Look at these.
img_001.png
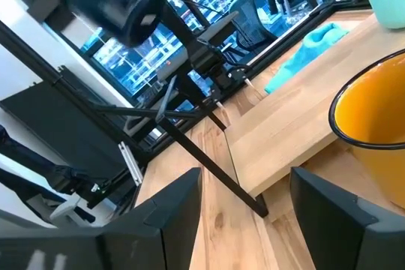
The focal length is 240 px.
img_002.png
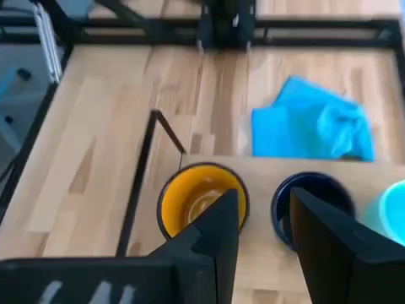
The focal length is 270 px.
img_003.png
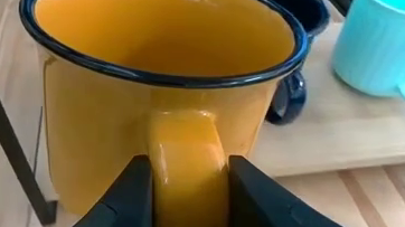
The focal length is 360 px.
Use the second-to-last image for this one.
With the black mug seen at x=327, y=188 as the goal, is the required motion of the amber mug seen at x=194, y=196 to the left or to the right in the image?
right

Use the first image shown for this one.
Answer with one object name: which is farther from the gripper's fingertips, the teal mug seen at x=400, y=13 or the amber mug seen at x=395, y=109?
the teal mug

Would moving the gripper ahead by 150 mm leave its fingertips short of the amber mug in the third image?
no

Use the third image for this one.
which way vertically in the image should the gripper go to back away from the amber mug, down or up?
down

